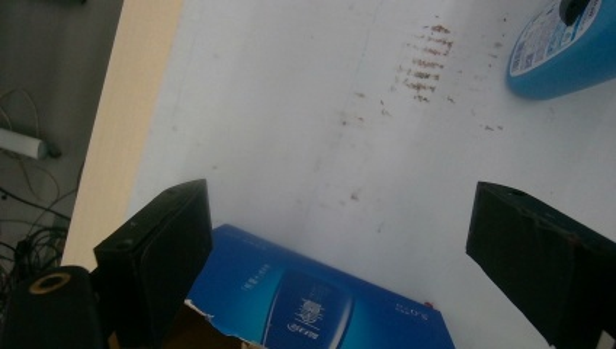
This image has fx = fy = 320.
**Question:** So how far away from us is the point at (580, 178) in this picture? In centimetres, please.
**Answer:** About 28.7 centimetres from the camera.

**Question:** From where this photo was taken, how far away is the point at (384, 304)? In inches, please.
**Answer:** 11.5 inches, roughly.

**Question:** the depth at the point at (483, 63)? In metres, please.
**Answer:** 0.293 metres from the camera.

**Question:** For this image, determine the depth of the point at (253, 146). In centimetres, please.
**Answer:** The point at (253, 146) sits about 34.0 centimetres away.

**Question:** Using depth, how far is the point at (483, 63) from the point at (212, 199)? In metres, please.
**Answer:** I get 0.308 metres.

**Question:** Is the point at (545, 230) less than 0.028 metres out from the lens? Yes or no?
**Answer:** no

